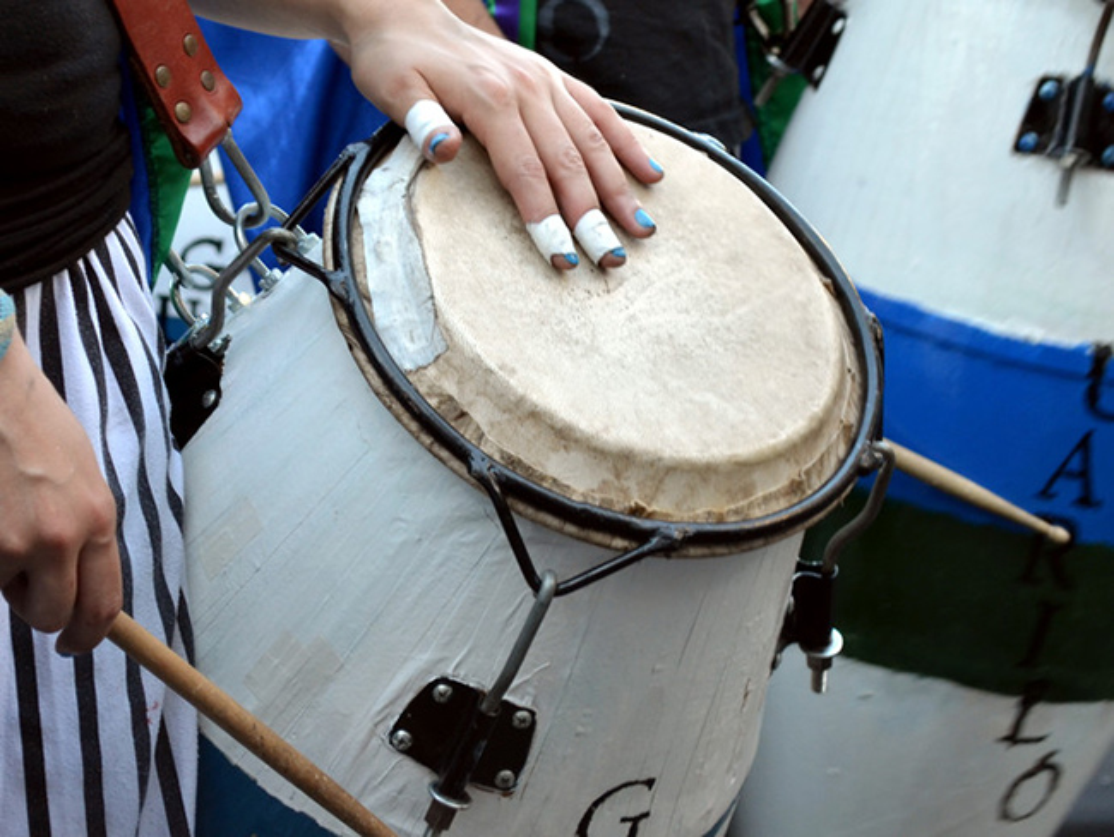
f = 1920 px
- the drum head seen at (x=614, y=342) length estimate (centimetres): 25.1
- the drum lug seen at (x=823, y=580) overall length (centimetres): 12.8
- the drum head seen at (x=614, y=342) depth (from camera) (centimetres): 84.5
